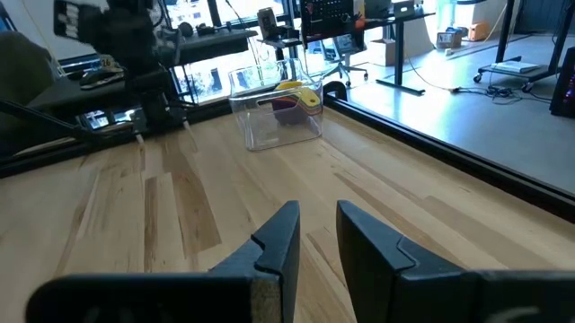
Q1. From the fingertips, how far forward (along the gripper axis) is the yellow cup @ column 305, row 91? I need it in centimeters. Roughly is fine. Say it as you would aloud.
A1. Forty-four centimetres.

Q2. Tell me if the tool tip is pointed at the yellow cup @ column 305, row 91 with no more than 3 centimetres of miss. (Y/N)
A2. Y.

